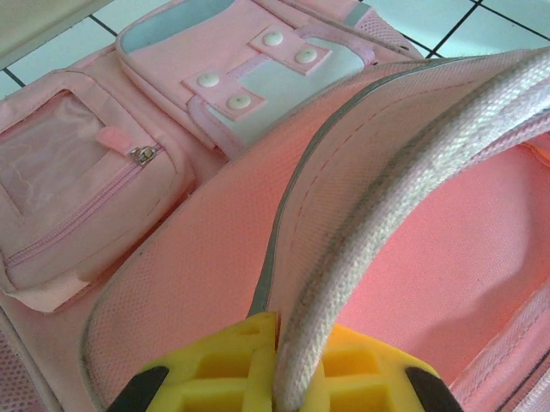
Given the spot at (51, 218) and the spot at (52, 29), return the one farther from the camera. spot at (52, 29)
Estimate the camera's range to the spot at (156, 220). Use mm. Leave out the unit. 189
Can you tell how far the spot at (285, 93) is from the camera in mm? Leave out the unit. 215
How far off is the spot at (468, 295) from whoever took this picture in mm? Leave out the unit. 160
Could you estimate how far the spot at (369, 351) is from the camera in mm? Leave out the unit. 70
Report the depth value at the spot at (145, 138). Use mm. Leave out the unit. 207
